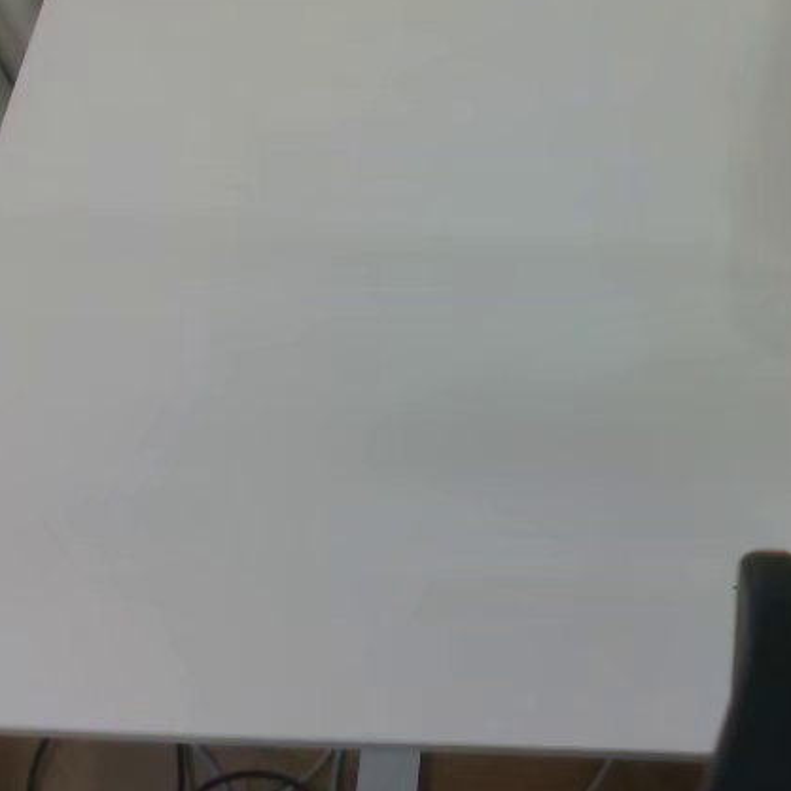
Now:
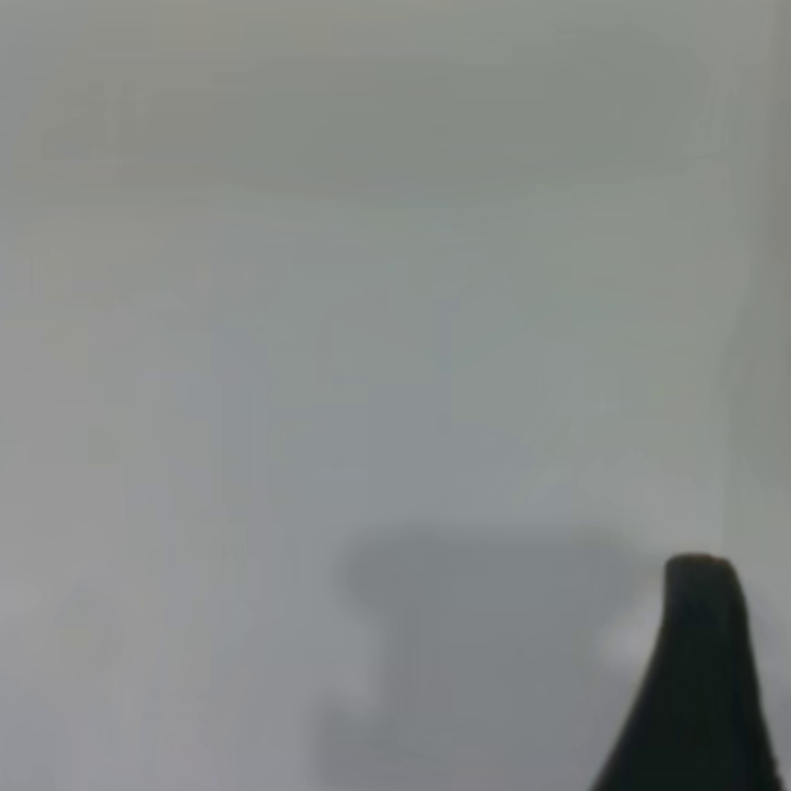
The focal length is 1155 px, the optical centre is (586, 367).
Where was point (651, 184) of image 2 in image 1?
[681, 54]
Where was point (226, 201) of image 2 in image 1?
[379, 45]
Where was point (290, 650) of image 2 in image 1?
[401, 315]
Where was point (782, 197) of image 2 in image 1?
[775, 68]
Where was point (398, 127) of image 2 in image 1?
[503, 11]
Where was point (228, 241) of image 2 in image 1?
[378, 68]
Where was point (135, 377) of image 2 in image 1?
[305, 143]
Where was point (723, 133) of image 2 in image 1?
[734, 28]
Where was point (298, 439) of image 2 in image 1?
[417, 188]
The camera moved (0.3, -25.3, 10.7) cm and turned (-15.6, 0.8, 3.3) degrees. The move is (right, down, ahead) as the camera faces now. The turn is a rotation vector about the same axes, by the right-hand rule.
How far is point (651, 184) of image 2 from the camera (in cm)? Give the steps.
Match in image 1: (681, 54)
Lens distortion: small
Corrected for the turn = (681, 54) rotated by (15.6, -0.8, -3.3) degrees = (645, -325)
Disparity in y = -325 - 184 = -509 px
Pixels from centre = -325 - 367 = -692 px
Depth = (focal length * move down - pixels from centre * move ahead) / disparity = (1155 * (-25.3) - (-692) * 10.7) / (-509) = (-29221.5 - (-7404.4)) / (-509) = -21817.1 / (-509) = 42.9 cm
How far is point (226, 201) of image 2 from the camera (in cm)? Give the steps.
Match in image 1: (379, 45)
Lens distortion: small
Corrected for the turn = (379, 45) rotated by (15.6, -0.8, -3.3) degrees = (305, -318)
Disparity in y = -318 - 201 = -519 px
Pixels from centre = -318 - 367 = -685 px
Depth = (focal length * move down - pixels from centre * move ahead) / disparity = (1155 * (-25.3) - (-685) * 10.7) / (-519) = (-29221.5 - (-7329.5)) / (-519) = -21892 / (-519) = 42.2 cm
